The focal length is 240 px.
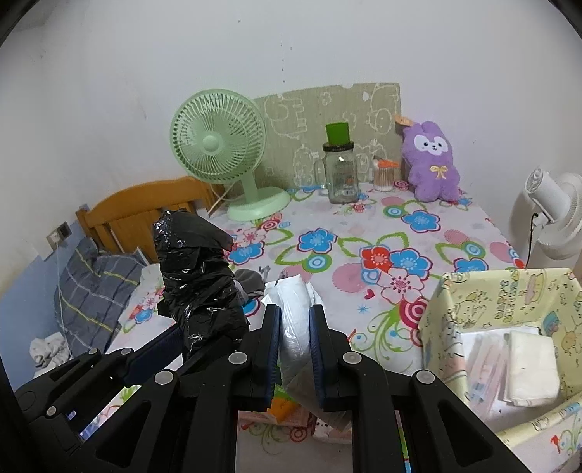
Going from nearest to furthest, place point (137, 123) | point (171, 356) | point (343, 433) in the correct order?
point (171, 356)
point (343, 433)
point (137, 123)

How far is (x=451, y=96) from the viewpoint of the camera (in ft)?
1.495

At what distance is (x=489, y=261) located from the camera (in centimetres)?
29.3

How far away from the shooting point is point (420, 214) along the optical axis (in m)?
0.453

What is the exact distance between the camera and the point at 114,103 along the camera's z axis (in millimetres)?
614

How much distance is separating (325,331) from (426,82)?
0.674 metres

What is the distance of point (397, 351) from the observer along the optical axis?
225 mm

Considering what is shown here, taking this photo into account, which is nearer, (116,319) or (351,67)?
(351,67)

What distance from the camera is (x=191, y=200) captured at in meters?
0.755

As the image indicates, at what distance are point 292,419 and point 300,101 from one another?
663 millimetres

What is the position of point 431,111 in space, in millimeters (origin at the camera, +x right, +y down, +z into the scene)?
(376, -344, 500)

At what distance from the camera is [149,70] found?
54.2cm

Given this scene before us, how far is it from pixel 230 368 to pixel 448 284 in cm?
19.0

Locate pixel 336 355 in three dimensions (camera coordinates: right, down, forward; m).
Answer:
(0.017, 0.043, 0.078)

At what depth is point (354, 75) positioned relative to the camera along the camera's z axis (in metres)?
0.501

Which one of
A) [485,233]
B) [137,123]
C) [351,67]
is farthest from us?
[137,123]

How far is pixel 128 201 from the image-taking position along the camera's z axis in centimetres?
80.8

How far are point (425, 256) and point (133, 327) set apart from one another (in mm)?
509

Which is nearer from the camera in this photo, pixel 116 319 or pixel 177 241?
pixel 177 241

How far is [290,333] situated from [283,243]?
0.353 m

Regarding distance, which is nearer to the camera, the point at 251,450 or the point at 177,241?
the point at 177,241

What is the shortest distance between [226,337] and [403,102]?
0.656 metres

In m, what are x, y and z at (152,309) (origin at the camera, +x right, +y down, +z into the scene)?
(-0.250, 0.126, 0.364)
